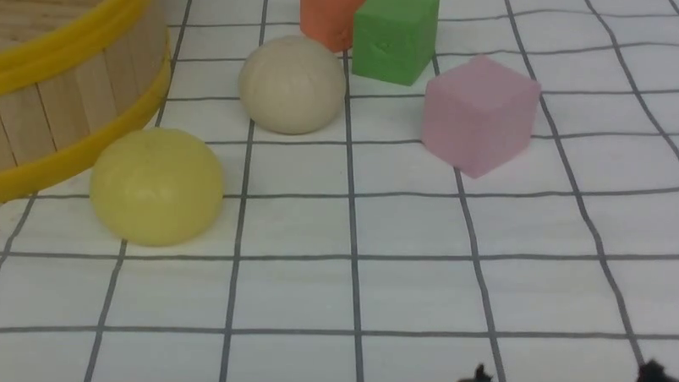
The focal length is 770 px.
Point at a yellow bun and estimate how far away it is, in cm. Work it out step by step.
Position in the image: (156, 186)
Edge pixels: (90, 187), (224, 187)
Size in pixels = 224 - 90 = 134 px
Actual size ≈ 5.6 cm
Distance = focal length × actual size / size in pixels = 770 × 5.6 / 134 = 32.2 cm
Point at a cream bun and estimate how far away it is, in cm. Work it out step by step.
Position in the image: (292, 84)
Edge pixels: (238, 84), (345, 84)
Size in pixels = 345 - 238 = 107 px
Actual size ≈ 5.1 cm
Distance = focal length × actual size / size in pixels = 770 × 5.1 / 107 = 36.7 cm
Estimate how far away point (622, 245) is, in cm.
30.2
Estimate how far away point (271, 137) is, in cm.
36.7
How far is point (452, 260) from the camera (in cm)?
30.1
